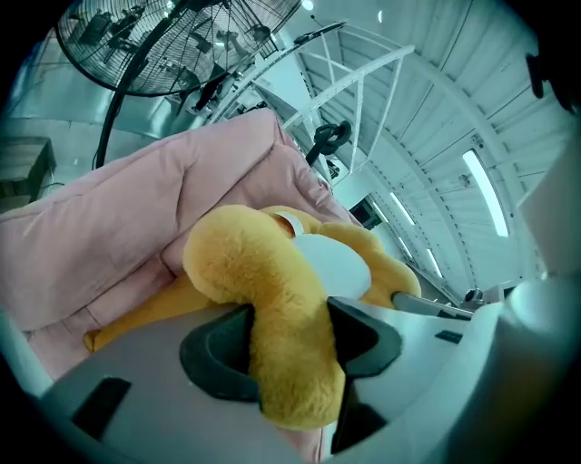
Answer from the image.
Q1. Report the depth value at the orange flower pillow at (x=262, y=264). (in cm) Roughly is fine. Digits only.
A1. 8

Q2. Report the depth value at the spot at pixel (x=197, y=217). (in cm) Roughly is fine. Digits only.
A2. 31

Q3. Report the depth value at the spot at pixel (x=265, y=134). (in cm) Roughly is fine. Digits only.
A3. 34

